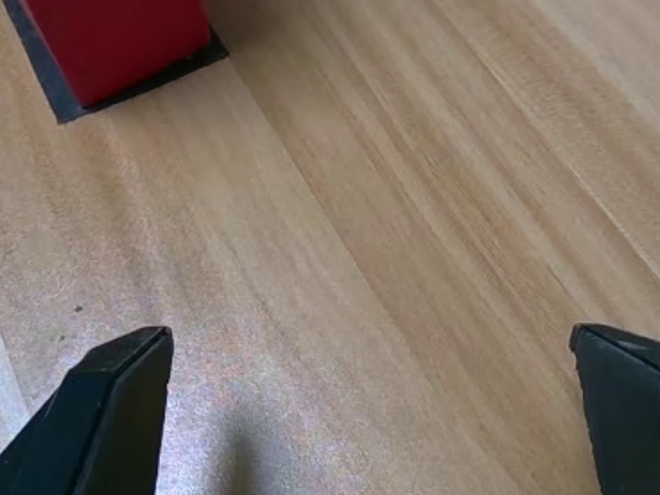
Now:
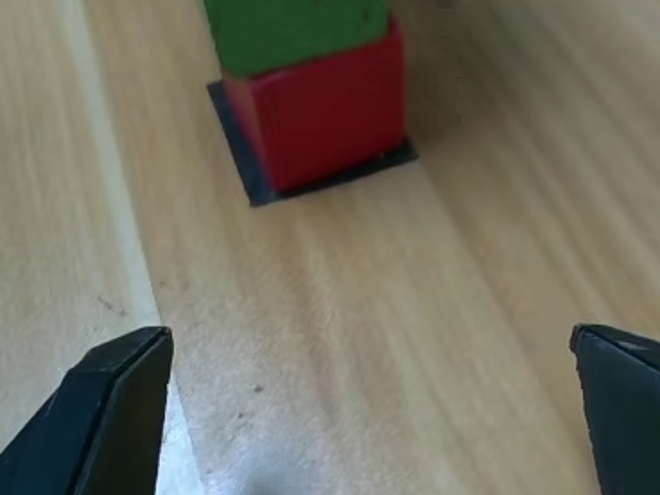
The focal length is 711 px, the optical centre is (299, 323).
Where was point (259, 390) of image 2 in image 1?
[79, 309]
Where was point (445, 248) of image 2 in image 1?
[259, 144]
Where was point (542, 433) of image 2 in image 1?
[360, 315]
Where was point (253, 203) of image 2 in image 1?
[60, 120]
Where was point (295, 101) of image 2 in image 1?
[75, 2]
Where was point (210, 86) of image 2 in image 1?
out of view
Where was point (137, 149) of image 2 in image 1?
out of view
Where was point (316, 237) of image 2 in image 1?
[128, 147]
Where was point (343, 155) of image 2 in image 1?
[146, 58]
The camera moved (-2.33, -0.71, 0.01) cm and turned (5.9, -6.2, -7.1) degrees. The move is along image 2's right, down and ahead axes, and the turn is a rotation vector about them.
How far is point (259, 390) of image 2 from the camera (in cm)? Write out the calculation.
In image 1: (79, 309)
Lens distortion: small
Without the rotation = (79, 309) rotated by (-5.9, 6.2, 7.1) degrees = (159, 360)
Parallax in x = 159 - 259 = -100 px
Pixels from centre = 159 - 299 = -140 px
Depth = (focal length * move right - pixels from centre * move ahead) / parallax = (711 * (-2.33) - (-140) * 0.01) / (-100) = (-1656.63 - (-1.4)) / (-100) = -1655.23 / (-100) = 16.6 cm
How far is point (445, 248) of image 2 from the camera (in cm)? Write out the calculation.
In image 1: (259, 144)
Lens distortion: small
Without the rotation = (259, 144) rotated by (-5.9, 6.2, 7.1) degrees = (353, 221)
Parallax in x = 353 - 445 = -92 px
Pixels from centre = 353 - 299 = 54 px
Depth = (focal length * move right - pixels from centre * move ahead) / parallax = (711 * (-2.33) - 54 * 0.01) / (-92) = (-1656.63 - 0.54) / (-92) = -1657.17 / (-92) = 18.0 cm
